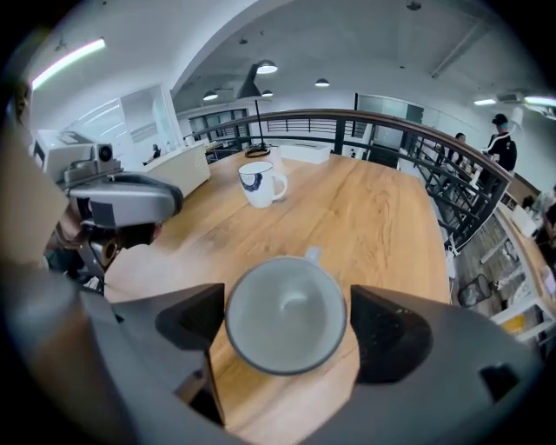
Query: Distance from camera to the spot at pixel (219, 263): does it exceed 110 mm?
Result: yes
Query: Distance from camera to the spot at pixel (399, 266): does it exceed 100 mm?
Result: yes
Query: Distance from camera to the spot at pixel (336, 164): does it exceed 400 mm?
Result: yes
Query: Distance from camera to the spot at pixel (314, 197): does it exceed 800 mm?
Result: no
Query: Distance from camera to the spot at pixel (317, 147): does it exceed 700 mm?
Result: no
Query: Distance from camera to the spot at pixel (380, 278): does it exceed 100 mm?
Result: yes
